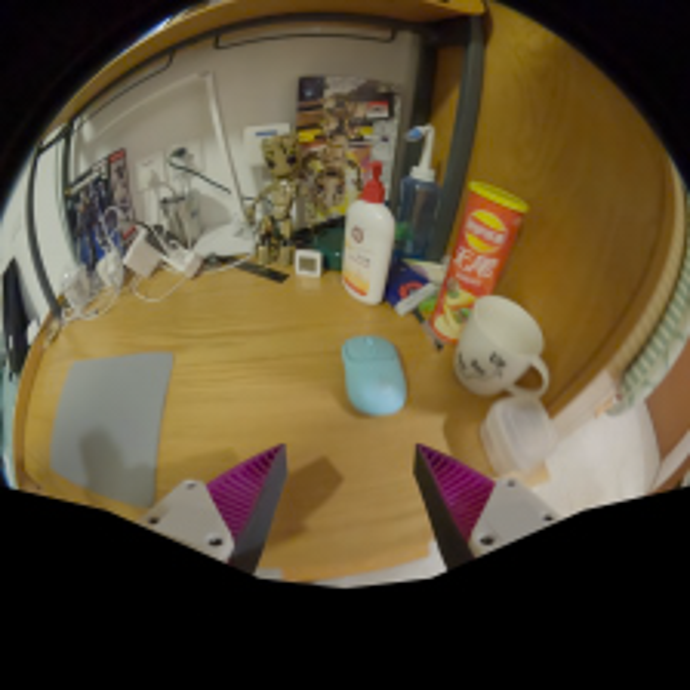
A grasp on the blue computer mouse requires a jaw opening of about 0.065 meters.
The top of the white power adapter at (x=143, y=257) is 0.089 meters above the tabletop.
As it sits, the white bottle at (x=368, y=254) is 0.166 meters tall.
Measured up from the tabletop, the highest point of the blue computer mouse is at 0.029 meters.
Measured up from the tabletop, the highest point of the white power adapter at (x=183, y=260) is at 0.046 meters.
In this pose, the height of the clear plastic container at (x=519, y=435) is 0.044 meters.
